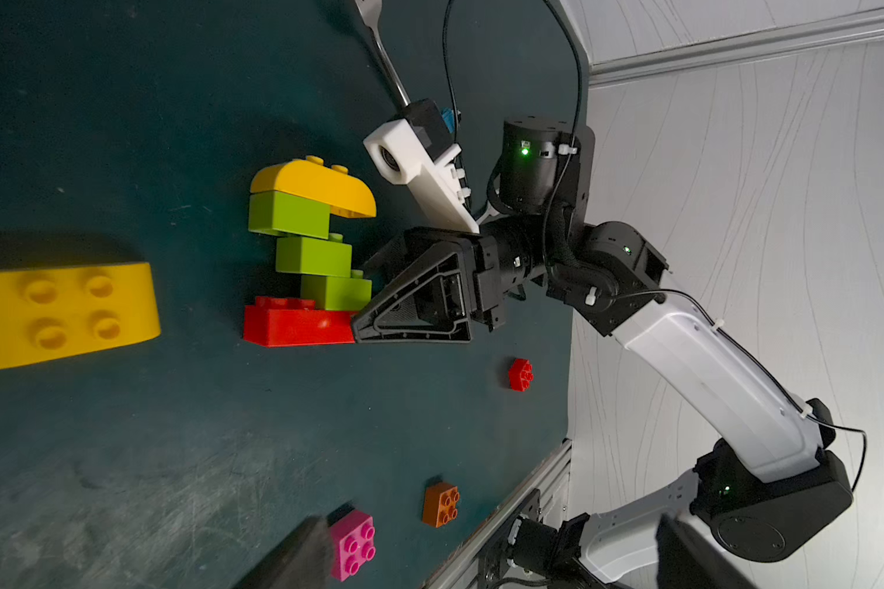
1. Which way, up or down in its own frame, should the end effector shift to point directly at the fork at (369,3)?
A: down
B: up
B
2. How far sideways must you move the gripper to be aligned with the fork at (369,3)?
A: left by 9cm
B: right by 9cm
A
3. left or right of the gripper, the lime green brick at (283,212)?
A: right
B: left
B
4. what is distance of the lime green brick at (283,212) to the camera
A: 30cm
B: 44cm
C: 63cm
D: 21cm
D
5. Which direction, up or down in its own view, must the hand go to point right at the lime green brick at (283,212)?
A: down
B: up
B
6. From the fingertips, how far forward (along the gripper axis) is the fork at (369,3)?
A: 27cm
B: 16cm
A
